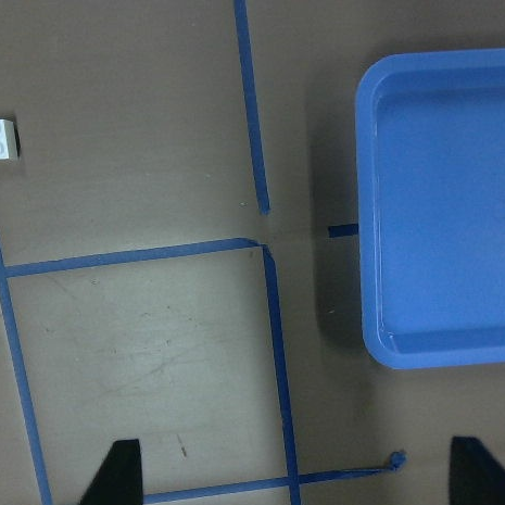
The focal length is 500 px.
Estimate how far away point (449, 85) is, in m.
0.433
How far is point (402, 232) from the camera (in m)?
0.457
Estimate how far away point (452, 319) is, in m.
0.473
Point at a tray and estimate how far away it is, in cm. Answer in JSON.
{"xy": [481, 141], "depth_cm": 44.6}
